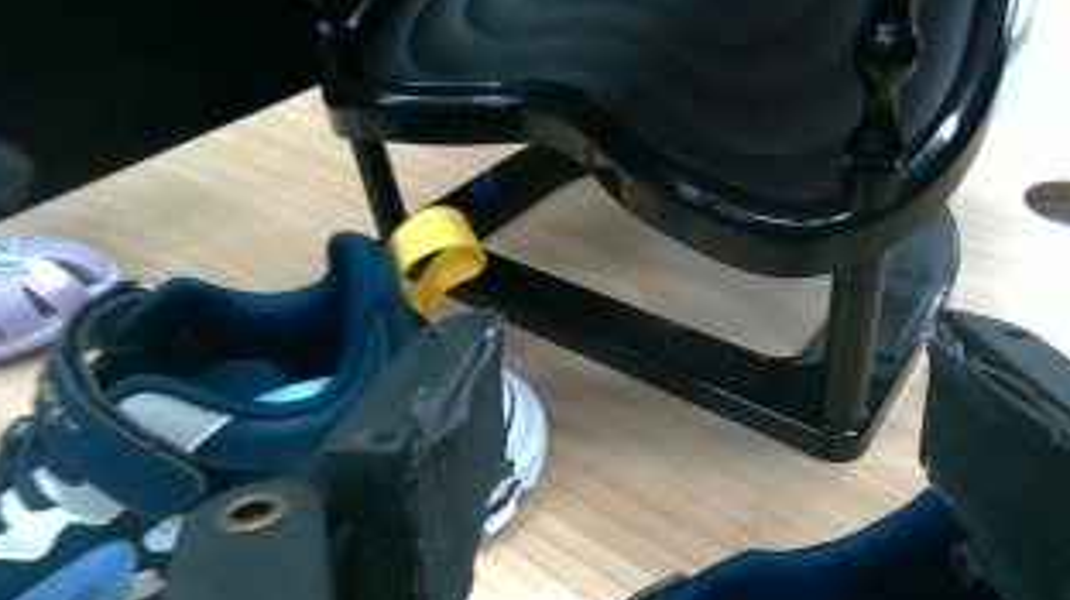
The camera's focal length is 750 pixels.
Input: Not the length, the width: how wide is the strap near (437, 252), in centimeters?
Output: 2.7
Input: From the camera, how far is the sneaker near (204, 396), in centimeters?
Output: 19.8
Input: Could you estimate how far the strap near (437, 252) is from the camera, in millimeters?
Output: 225
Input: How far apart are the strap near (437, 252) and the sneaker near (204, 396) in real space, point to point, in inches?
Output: 2.9
